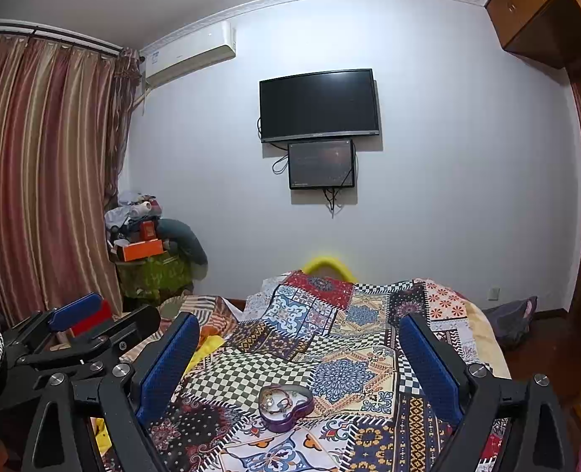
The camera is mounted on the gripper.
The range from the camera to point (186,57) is 1.5 metres.
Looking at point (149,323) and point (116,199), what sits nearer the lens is point (149,323).
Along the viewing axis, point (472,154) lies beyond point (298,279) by 0.3 metres.
